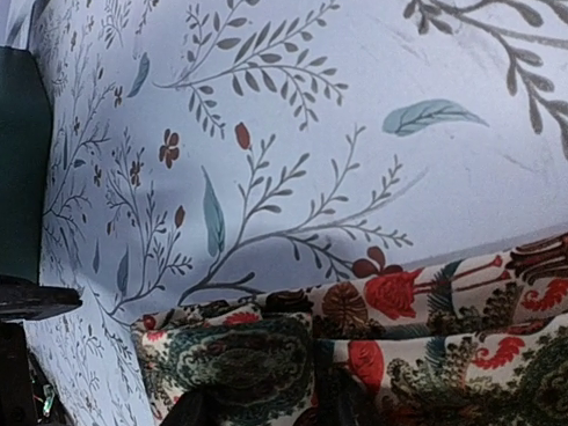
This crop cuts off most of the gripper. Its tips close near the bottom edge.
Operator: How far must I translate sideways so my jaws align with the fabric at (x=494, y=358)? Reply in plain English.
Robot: Close to 1.6in to the right.
